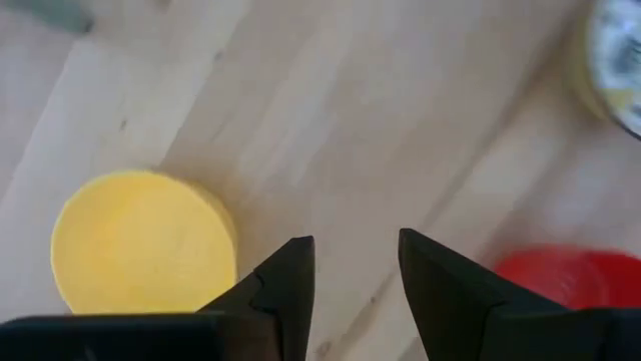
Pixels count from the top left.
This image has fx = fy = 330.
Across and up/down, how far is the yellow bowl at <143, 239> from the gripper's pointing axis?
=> Left by 145 mm, then down by 66 mm.
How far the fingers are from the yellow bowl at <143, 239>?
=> 197 mm.
